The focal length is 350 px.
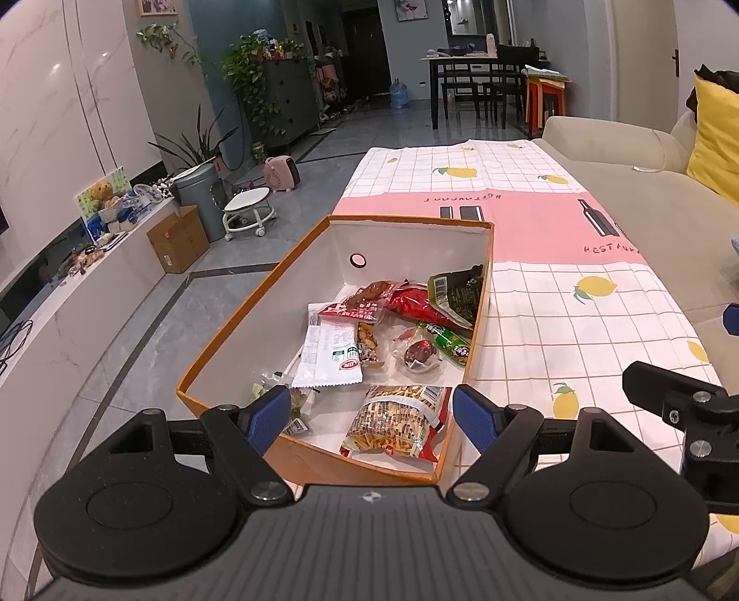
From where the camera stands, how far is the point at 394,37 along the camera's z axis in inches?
148.06

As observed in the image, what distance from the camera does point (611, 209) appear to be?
59.5 centimetres

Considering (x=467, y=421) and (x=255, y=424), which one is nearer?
(x=255, y=424)

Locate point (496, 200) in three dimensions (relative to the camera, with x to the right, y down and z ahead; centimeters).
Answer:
(26.0, -22.7, 66.1)

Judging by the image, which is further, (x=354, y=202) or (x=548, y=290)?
(x=354, y=202)

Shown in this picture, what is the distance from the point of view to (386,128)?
3.275 metres

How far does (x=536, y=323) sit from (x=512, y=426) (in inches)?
13.91

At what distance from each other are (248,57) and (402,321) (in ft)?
9.865

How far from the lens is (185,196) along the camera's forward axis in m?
1.540

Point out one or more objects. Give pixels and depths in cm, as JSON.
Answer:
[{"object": "orange box", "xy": [231, 352], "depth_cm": 29.5}, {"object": "tablecloth", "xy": [554, 324], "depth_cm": 38.7}, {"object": "cracker bag", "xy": [400, 421], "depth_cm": 27.4}]

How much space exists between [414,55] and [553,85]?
2798 millimetres

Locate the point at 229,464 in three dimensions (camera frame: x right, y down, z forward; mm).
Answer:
(-32, 34, 67)

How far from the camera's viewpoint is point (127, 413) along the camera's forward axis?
878 mm

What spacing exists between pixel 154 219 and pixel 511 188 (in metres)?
1.606

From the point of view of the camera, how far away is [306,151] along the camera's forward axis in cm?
294.9

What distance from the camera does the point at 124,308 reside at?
1.270 meters

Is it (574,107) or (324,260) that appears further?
(574,107)

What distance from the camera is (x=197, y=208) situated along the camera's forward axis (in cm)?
157.3
